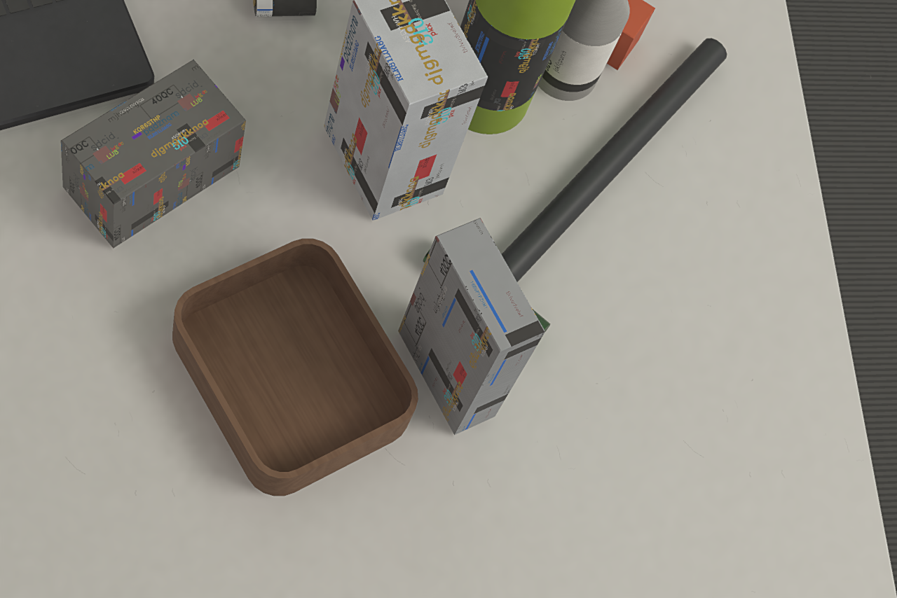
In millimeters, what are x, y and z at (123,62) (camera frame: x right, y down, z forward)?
(-262, -191, 1424)

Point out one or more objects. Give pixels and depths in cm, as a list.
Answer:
- box [152,153]: 132.2 cm

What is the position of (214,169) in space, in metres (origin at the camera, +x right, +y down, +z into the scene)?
(-0.183, -0.101, 1.385)

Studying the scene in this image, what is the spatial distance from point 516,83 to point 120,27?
0.326 metres

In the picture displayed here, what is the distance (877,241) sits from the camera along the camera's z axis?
2.511 meters

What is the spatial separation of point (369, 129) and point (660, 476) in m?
0.351

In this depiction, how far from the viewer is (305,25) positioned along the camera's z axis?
1.482 m

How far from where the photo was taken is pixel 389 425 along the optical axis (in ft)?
4.286

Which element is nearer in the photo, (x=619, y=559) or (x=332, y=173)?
(x=619, y=559)

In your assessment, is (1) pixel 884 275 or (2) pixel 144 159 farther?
(1) pixel 884 275

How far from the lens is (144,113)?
4.377 ft

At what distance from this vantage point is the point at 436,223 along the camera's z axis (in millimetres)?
1429

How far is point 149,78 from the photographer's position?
55.99 inches

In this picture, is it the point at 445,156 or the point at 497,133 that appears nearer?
the point at 445,156

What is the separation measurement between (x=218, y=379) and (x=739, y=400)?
1.362 feet

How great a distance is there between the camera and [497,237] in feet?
4.704

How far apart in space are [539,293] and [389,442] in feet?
0.593

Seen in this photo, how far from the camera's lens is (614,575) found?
52.61 inches
